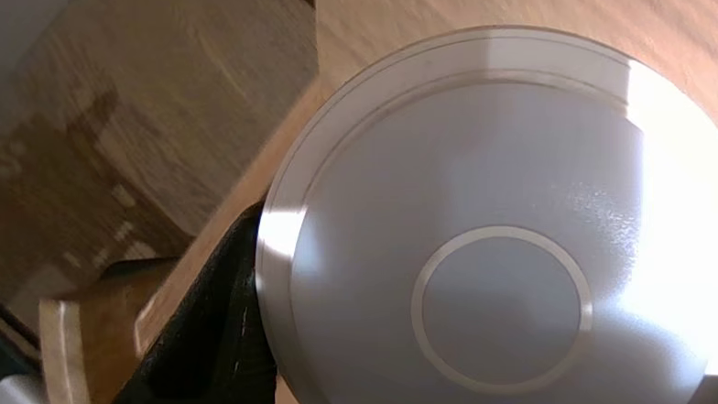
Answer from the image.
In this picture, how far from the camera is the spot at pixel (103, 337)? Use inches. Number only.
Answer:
11.8
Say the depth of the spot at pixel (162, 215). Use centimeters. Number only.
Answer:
97.9
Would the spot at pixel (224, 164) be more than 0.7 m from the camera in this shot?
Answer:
yep
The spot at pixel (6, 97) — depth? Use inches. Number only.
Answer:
42.7
